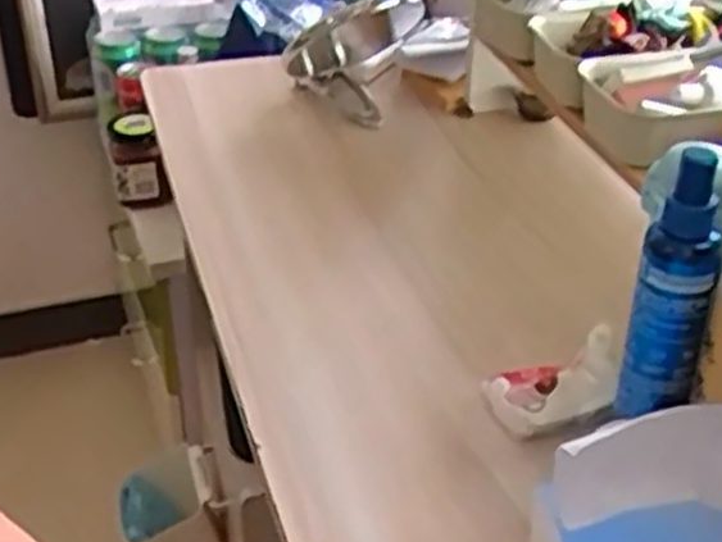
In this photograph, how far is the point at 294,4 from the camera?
137.8 cm

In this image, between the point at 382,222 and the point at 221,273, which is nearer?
the point at 221,273

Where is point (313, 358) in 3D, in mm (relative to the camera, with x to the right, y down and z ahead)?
(-33, 61, 689)

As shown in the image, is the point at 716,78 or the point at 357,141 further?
the point at 357,141

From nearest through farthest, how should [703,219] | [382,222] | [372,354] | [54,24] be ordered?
[703,219], [372,354], [382,222], [54,24]

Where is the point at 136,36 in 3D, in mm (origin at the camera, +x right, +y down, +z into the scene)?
(-327, -342, 1436)

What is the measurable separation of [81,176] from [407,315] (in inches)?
43.58

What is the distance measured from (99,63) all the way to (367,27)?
0.50 metres

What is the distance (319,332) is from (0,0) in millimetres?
1111

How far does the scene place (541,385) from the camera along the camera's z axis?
2.096 ft

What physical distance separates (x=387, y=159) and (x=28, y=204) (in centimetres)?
91.1

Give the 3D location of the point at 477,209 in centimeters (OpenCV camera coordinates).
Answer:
(10.6, -5.6, 89.1)

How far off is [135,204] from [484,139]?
21.33 inches

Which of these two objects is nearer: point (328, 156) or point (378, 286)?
point (378, 286)

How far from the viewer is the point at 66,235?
1690mm

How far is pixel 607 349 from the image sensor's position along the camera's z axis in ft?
2.15

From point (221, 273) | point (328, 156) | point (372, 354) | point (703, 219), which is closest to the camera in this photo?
point (703, 219)

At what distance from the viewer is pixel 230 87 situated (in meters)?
1.07

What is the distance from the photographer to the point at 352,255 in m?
0.81

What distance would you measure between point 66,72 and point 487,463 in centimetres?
119.2

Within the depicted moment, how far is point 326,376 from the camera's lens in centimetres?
67.2

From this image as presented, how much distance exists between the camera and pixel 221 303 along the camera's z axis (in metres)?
0.75

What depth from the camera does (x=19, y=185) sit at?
166.0cm
